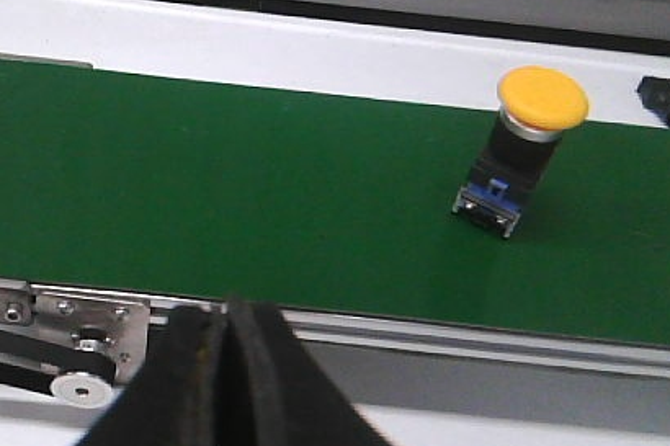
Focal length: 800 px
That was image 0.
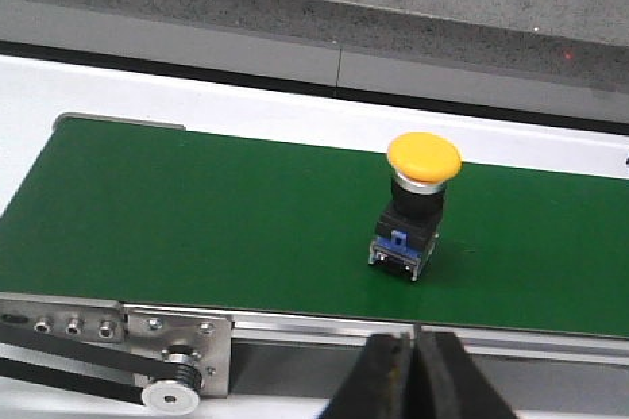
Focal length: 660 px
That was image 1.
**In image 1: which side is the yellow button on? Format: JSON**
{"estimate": "right"}

